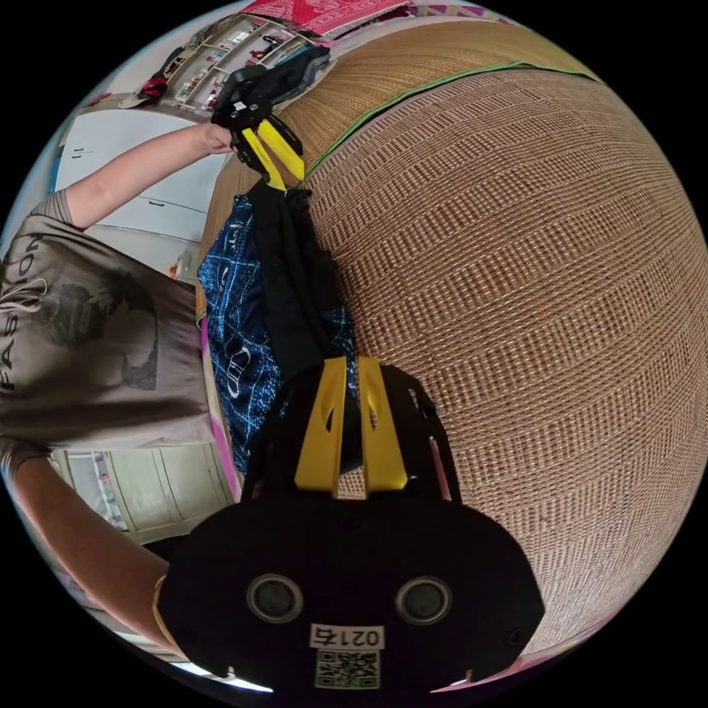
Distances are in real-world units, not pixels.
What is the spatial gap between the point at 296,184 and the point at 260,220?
0.091 m

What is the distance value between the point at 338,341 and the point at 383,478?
14.1 centimetres

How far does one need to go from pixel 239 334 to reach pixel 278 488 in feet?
0.874

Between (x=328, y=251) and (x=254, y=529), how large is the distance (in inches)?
9.15

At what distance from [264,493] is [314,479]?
0.056ft

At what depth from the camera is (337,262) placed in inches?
7.92

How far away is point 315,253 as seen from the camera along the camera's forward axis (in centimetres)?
21.0

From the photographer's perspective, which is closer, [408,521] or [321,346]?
[408,521]

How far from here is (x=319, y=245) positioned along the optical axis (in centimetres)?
21.7

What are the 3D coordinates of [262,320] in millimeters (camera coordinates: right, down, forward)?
(-116, -50, 238)

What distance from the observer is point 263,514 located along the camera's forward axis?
0.145ft

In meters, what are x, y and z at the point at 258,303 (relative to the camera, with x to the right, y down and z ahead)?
(-0.126, -0.074, 0.244)

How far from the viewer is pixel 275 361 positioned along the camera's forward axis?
224mm

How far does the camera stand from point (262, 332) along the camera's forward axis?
0.784ft

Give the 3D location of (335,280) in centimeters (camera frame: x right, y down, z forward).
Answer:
(-2.1, -7.9, 19.6)

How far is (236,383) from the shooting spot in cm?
26.3

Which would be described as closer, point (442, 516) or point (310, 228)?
point (442, 516)

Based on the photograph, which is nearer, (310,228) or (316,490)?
(316,490)

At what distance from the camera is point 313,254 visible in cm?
21.0

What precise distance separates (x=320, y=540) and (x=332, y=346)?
0.524ft

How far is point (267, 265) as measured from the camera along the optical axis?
22.6cm
